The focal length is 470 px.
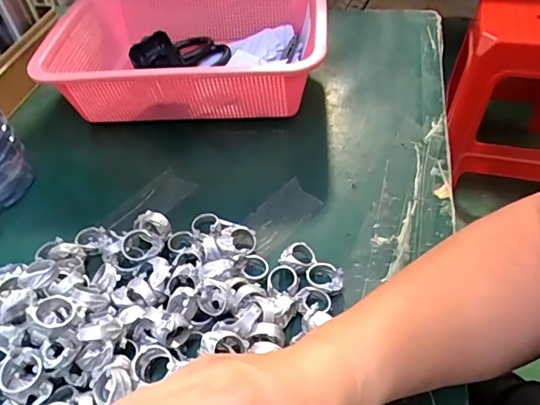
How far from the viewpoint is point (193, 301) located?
33.1 centimetres

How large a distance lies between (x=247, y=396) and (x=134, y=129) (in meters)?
0.389

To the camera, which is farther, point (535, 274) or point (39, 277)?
point (39, 277)

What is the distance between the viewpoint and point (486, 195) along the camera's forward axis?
4.532 feet

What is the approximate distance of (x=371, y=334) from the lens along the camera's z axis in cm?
25.1

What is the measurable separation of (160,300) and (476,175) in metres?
1.208

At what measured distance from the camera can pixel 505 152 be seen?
1.252 m

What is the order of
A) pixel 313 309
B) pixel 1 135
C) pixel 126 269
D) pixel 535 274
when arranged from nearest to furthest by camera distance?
pixel 535 274, pixel 313 309, pixel 126 269, pixel 1 135

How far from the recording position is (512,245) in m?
0.300

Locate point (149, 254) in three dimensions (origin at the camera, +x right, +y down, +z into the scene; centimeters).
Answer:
(-9.7, 4.1, 37.3)

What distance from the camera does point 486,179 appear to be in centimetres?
134.1

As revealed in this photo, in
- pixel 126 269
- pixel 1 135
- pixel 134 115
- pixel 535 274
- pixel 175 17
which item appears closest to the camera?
pixel 535 274

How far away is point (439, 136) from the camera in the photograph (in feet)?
1.536

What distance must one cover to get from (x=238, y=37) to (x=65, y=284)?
41.4 centimetres

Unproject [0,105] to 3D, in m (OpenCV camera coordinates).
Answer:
(-0.311, -0.112, 0.540)

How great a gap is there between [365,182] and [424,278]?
0.159 m

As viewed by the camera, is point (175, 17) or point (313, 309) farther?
point (175, 17)

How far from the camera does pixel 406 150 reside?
0.461m

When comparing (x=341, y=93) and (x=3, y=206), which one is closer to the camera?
(x=3, y=206)

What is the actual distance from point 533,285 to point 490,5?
49.48 inches

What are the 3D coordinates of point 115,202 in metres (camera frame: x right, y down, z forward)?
(-0.149, 0.000, 0.449)

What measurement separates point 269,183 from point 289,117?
9.6 centimetres

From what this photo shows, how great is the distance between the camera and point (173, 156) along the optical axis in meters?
0.480
